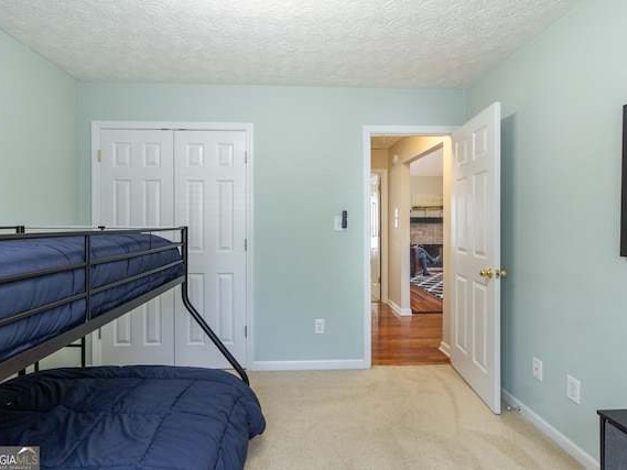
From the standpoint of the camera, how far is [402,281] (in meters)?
4.64

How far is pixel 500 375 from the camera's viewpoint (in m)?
2.41

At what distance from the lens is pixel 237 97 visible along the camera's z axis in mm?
2868

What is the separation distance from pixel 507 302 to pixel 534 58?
1.55 metres

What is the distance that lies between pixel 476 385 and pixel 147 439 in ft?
6.95

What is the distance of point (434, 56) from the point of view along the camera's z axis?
92.0 inches

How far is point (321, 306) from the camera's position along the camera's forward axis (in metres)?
2.93

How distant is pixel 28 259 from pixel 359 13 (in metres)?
1.84

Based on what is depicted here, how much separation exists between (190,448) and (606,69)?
2377 mm

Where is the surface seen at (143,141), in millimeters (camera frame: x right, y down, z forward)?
(-1367, -756, 2867)

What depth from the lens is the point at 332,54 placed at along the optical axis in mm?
2312

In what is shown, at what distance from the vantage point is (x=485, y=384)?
2.30 meters

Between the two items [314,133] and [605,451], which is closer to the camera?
[605,451]

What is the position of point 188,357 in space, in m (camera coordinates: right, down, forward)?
(-1.02, 1.01, 2.92)

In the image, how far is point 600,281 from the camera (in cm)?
164

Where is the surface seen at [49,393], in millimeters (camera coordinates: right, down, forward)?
(-1190, 716, 1611)

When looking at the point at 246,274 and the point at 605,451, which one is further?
the point at 246,274

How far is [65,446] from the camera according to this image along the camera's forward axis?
1223 mm

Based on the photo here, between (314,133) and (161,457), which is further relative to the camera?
(314,133)

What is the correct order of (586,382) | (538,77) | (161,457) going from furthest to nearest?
(538,77), (586,382), (161,457)

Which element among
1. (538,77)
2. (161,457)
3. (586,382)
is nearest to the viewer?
(161,457)

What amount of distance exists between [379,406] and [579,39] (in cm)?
238

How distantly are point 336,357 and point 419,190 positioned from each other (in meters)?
7.12
